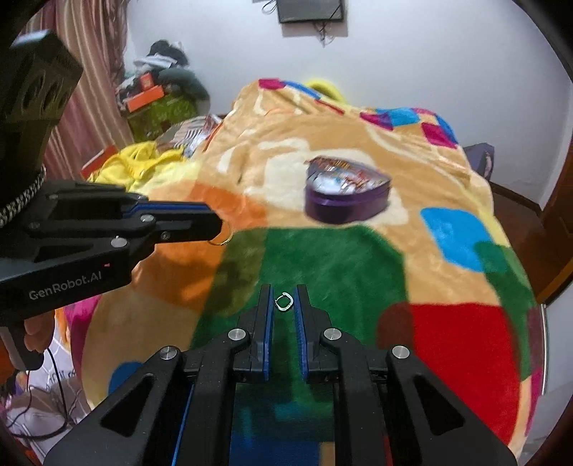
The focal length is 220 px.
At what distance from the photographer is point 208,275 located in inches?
6.30

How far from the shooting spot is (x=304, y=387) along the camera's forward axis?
10.6cm

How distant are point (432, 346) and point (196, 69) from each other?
1970 millimetres

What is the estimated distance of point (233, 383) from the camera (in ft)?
0.204

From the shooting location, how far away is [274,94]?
0.582 m

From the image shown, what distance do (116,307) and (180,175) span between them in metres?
0.172

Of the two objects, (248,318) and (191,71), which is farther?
(191,71)

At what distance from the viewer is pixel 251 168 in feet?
0.986

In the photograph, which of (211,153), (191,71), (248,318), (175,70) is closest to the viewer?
(248,318)

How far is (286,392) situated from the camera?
104 mm

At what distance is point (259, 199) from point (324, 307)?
141 mm

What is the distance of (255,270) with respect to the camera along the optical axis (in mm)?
175

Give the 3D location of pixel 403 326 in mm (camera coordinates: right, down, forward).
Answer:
(86, 61, 126)

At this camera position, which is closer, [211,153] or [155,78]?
[211,153]

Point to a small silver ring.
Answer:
(284, 302)

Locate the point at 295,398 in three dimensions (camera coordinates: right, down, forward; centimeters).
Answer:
(0.9, 9.1, 10.1)

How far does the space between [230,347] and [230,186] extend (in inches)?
7.88

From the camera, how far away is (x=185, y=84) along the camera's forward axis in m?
1.252
